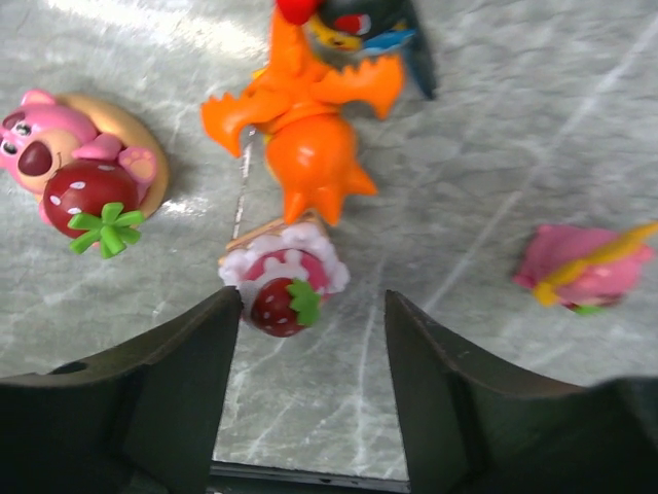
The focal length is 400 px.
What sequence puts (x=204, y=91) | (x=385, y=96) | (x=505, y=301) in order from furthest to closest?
(x=505, y=301)
(x=204, y=91)
(x=385, y=96)

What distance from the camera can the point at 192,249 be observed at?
20.0 centimetres

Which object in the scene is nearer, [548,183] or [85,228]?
[85,228]

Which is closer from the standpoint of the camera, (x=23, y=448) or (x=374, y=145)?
(x=23, y=448)

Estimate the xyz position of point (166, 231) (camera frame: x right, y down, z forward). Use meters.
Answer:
(-0.079, -0.009, 0.196)

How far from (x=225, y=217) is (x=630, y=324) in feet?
0.796

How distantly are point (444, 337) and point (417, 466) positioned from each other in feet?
0.100

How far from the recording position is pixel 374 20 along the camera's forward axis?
0.126 meters

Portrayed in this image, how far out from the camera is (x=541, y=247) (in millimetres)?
195

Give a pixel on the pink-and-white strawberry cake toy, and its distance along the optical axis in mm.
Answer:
[285,279], 142 mm

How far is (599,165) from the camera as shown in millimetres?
204

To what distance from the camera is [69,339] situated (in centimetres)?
21.0

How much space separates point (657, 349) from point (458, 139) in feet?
0.620

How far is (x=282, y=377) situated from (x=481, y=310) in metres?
0.119

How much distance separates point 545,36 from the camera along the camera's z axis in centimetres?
18.2

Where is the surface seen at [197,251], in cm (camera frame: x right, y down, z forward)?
(-6.5, 0.1, 20.0)

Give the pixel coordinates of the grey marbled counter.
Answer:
(494,154)

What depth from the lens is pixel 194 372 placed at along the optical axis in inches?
3.93

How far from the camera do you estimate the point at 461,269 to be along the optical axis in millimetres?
216
